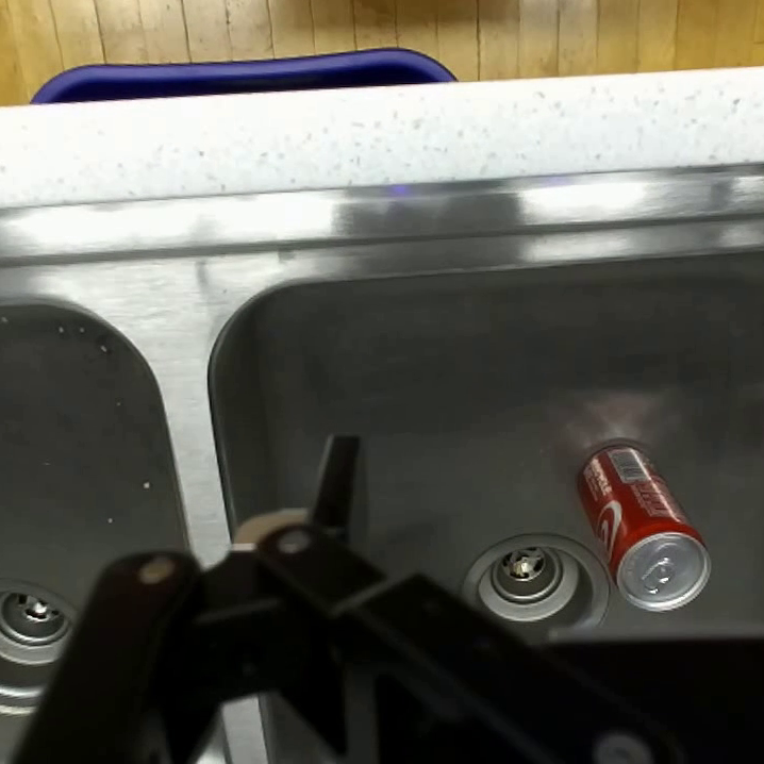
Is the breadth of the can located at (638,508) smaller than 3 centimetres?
no
